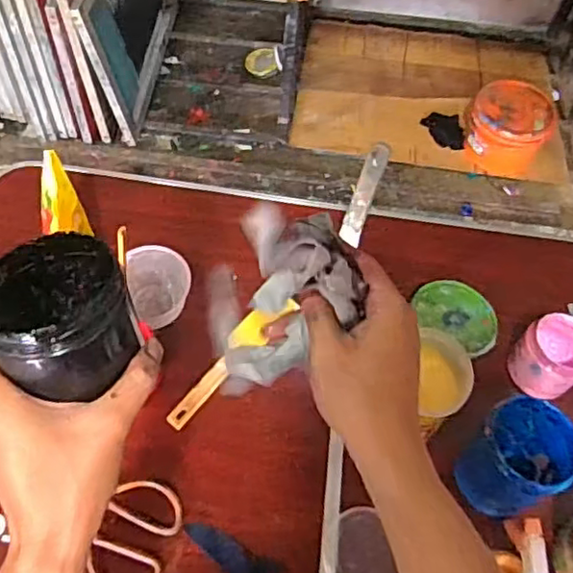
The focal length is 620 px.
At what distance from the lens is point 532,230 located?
1.74 metres

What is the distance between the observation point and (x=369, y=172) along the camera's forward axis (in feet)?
2.40

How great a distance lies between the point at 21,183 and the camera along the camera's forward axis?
1000mm

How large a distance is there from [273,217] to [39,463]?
0.665 feet

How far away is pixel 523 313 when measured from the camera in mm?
1034

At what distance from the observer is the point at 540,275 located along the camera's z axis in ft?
3.40

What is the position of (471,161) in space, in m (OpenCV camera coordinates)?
(0.535, -0.368, 1.798)

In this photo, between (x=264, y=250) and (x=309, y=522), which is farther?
(x=309, y=522)

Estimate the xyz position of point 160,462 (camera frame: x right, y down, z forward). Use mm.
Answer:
(-161, 215, 829)

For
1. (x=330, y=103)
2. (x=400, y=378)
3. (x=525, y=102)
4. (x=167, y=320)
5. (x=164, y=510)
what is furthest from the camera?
(x=330, y=103)

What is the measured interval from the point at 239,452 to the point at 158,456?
10.4 cm

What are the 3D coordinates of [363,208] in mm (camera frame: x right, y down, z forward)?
(93, -98, 753)

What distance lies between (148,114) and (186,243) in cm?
94.3

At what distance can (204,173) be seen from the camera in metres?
1.78

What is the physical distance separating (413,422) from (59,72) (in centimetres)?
148.5

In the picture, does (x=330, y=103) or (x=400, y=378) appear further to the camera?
(x=330, y=103)

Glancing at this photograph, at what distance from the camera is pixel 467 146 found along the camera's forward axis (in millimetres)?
1793

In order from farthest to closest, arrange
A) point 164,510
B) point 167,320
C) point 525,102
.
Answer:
1. point 525,102
2. point 167,320
3. point 164,510

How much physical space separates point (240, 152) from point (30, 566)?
1.56 metres

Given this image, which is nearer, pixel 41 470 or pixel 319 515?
pixel 41 470

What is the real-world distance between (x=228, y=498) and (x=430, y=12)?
2009 millimetres

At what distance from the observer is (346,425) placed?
398mm

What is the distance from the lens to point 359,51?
2085 millimetres
